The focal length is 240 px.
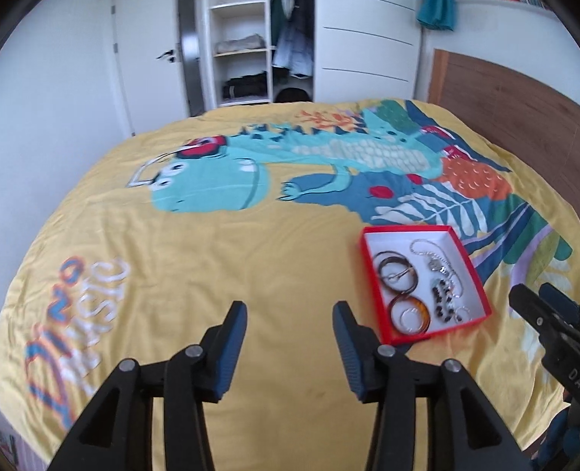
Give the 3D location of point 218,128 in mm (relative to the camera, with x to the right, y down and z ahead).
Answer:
(-285, -433, 846)

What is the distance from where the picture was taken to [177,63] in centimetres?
121.2

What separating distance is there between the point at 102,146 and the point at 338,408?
237.9cm

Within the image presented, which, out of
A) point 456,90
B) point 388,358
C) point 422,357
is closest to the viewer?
point 388,358

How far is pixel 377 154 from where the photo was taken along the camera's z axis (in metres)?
0.660

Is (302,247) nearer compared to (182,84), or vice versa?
(302,247)

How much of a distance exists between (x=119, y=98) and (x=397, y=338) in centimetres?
261.5

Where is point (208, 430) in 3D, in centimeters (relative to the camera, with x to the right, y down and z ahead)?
(-10.0, 23.5, 19.7)

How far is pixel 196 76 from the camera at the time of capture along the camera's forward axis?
144.1 centimetres

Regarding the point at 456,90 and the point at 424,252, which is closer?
the point at 424,252

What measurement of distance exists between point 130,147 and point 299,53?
1110mm

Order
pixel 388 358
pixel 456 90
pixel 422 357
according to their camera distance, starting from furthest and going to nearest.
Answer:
pixel 456 90 > pixel 422 357 > pixel 388 358

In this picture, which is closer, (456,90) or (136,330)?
(136,330)

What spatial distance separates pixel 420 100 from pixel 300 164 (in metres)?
1.333

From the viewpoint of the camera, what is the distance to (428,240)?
410mm

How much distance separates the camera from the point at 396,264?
0.377 metres

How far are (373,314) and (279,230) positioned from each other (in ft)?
0.743

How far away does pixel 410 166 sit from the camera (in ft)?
2.028

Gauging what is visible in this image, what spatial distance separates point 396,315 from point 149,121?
2.261 meters

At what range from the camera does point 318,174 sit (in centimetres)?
57.2

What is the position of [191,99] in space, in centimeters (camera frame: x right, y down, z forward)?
(-77.8, -109.0, 151.7)

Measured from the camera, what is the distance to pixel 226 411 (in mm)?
219

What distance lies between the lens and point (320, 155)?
64.3cm
